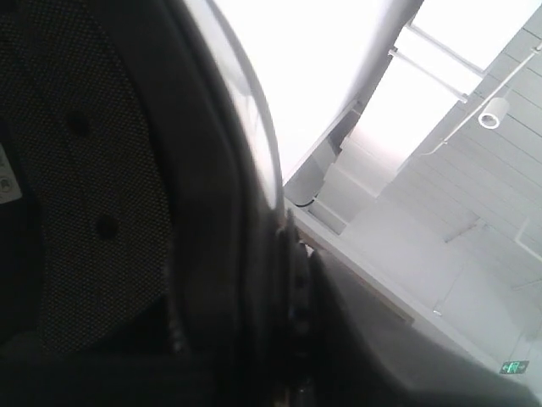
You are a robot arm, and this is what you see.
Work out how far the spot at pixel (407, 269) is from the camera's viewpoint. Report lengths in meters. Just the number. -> 5.53
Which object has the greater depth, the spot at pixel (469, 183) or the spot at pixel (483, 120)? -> spot at pixel (469, 183)
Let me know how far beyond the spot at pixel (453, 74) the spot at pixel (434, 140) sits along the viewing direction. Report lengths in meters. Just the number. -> 1.83
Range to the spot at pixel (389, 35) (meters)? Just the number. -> 3.22
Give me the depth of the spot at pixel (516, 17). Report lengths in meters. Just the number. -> 2.22
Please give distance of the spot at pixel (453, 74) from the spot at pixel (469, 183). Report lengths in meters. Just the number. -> 2.72
